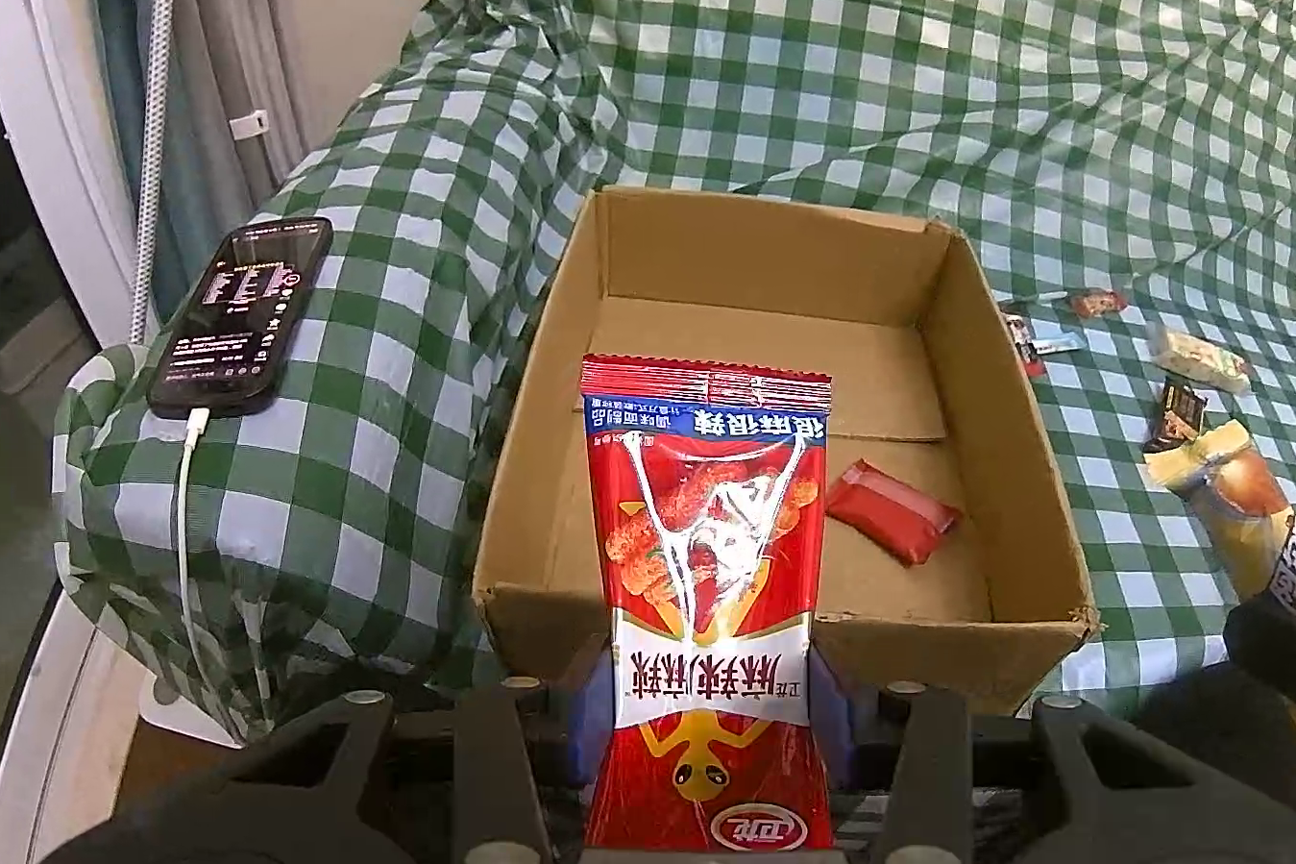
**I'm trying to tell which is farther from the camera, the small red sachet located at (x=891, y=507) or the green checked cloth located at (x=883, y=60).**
The green checked cloth

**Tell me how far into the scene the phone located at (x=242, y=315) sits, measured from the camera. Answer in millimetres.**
315 mm

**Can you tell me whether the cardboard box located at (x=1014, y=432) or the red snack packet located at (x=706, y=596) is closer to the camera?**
The red snack packet

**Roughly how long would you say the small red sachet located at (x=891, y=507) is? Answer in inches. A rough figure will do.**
3 in

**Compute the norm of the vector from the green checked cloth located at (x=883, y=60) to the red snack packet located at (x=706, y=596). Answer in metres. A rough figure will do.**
0.73 m

